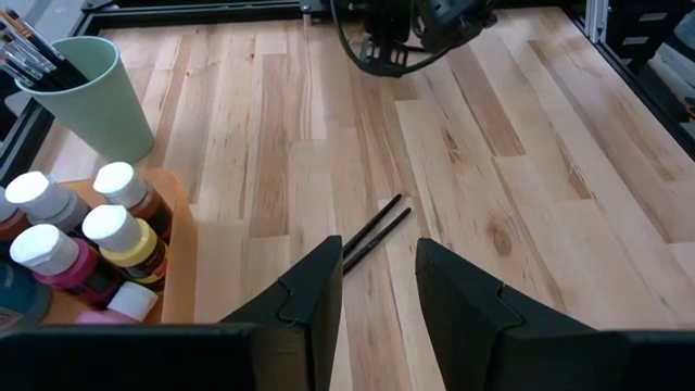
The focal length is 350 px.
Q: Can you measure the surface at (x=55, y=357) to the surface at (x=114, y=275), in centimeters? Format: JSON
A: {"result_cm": 26.6}
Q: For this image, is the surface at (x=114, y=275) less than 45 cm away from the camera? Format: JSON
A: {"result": true}
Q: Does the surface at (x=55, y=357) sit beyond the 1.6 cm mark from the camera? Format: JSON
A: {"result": true}
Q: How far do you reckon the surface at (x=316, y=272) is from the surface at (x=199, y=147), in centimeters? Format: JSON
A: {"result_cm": 35.9}
